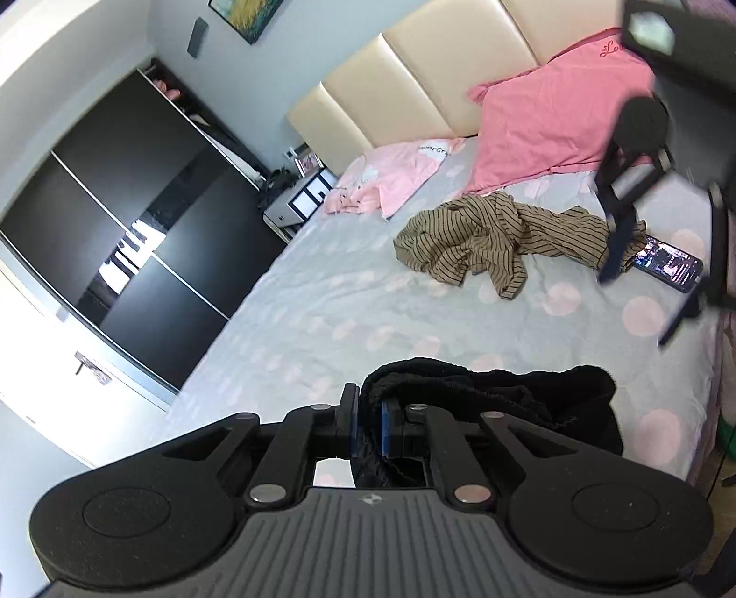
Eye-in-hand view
- Say the depth of pixel (x=406, y=595). Measure in cm. Format: JSON
- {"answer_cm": 3.4}
- Is distance camera to pixel (x=254, y=211) smaller than 120 cm? Format: JSON
- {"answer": false}
- How much greater is the camera distance to pixel (x=155, y=331) than to pixel (x=467, y=266) in cm? Format: JSON
- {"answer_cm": 147.1}
- is pixel (x=530, y=284) closer than 30 cm to the camera
Format: JSON
- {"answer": false}
- Pixel (x=126, y=391) or pixel (x=454, y=299): which one is nearer the camera? Format: JSON
- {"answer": "pixel (x=454, y=299)"}
- In the actual world, pixel (x=254, y=211) is how far from pixel (x=126, y=391) in cm? Format: JSON
- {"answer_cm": 164.4}
